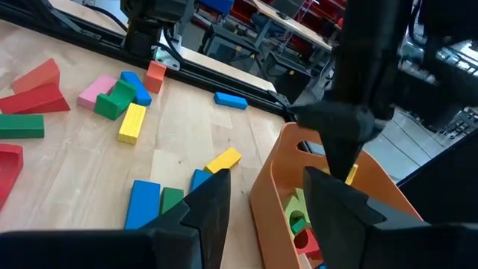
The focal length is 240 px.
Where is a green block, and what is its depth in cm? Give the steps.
Position in the image: (20, 126)
Edge pixels: (22, 115), (22, 137)
Apparent size = 137 - 115 = 22 px
Physical size ≈ 2.5 cm
Distance from the camera = focal length * physical size / apparent size = 240 * 2.5 / 22 = 27.3 cm
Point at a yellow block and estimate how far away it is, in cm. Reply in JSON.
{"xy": [130, 129], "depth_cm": 31.8}
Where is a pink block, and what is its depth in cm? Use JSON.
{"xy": [101, 86], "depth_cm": 35.4}
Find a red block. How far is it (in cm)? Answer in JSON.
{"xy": [42, 100], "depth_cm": 28.7}
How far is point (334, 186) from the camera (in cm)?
8.3
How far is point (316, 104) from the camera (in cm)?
19.1
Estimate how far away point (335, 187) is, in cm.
8.3
